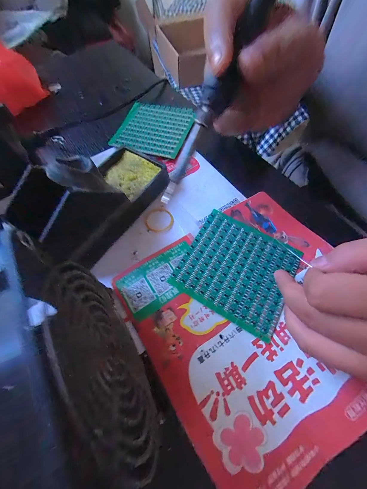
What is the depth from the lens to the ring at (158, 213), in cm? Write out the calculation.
Edge pixels: (144, 219), (174, 219)
Actual size across the line of sight ≈ 3.3 cm
Apparent size = 174 - 144 = 30 px
Focal length ≈ 200 px
Depth = focal length · actual size / apparent size = 200 · 3.3 / 30 = 22.0 cm
